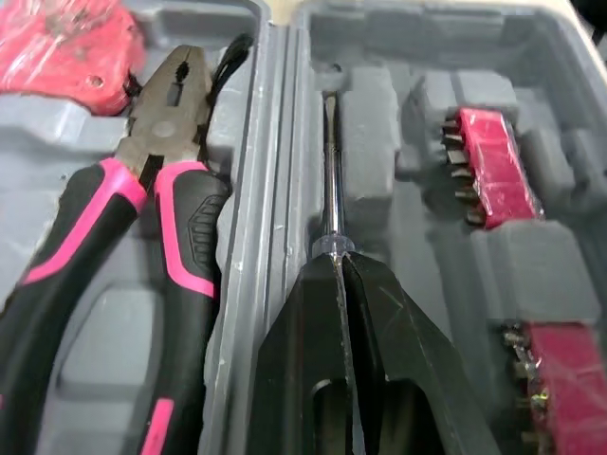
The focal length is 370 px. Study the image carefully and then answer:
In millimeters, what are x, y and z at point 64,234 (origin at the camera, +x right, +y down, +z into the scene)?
(-67, 1, 101)

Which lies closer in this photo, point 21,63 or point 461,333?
point 461,333

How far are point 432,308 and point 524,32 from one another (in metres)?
0.130

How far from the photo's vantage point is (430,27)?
0.154 m

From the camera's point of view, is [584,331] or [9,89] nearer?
[584,331]

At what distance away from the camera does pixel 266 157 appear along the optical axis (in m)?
0.115

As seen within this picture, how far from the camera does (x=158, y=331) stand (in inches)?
3.73

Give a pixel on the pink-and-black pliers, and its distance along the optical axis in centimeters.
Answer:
(192,227), 10.4 centimeters

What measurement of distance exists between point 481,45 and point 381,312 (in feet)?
0.466

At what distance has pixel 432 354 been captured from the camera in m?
0.062

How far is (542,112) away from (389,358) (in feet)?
0.434

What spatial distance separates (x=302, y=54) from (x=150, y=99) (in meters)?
0.058

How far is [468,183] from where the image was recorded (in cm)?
12.0

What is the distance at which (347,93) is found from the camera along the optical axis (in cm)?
13.5

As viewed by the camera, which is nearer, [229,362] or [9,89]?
[229,362]

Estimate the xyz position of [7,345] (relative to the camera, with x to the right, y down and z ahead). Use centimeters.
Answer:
(-7.2, 2.7, 8.8)

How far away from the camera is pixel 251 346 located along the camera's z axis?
0.089m

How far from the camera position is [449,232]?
114 millimetres
